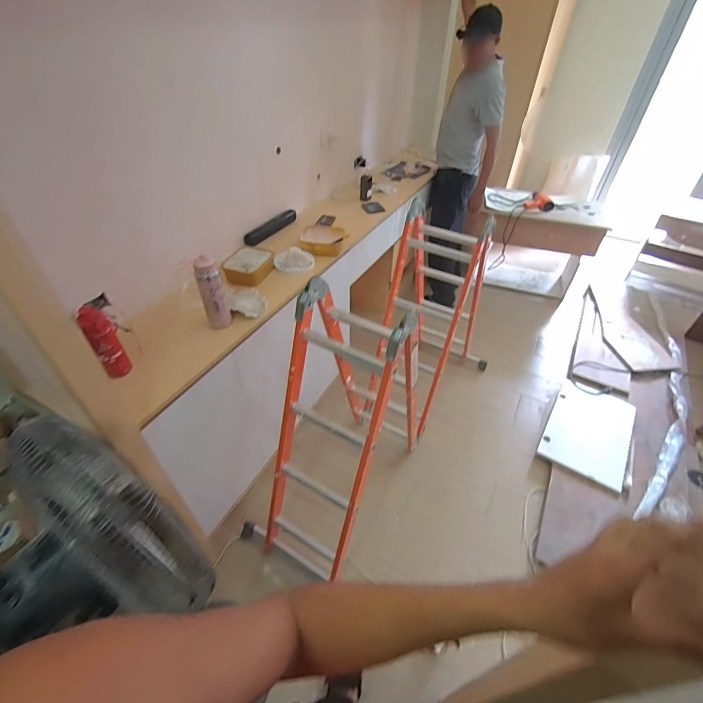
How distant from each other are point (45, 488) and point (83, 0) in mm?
1142

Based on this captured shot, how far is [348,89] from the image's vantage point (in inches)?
78.83

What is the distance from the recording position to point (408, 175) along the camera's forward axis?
2.393 meters

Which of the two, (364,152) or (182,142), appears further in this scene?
(364,152)

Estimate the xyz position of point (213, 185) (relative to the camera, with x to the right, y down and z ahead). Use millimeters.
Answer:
(-589, -711, 1634)

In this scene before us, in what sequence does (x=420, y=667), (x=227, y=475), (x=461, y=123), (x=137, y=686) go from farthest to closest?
1. (x=461, y=123)
2. (x=227, y=475)
3. (x=420, y=667)
4. (x=137, y=686)

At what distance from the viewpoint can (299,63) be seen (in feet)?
5.596

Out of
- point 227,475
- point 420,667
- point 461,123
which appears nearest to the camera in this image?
point 420,667

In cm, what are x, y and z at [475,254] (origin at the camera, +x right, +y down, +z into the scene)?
(47.1, -36.9, 145.8)

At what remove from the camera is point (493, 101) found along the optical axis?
2.036 meters

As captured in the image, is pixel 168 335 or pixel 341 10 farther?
pixel 341 10

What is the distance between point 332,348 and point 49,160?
0.909 metres

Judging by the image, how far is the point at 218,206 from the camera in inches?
66.73

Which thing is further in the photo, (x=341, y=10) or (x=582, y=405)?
(x=582, y=405)

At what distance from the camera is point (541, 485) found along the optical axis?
5.935ft

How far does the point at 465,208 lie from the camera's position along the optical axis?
2392 millimetres

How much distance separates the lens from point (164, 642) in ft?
0.742

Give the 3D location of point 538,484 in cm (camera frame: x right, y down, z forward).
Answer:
(89.0, 63.0, 181.5)

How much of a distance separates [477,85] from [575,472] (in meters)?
2.005

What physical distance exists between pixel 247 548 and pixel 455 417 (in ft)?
3.960

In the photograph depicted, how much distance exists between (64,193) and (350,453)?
155.6 centimetres

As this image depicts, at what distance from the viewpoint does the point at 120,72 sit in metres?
1.096

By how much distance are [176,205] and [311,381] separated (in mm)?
961
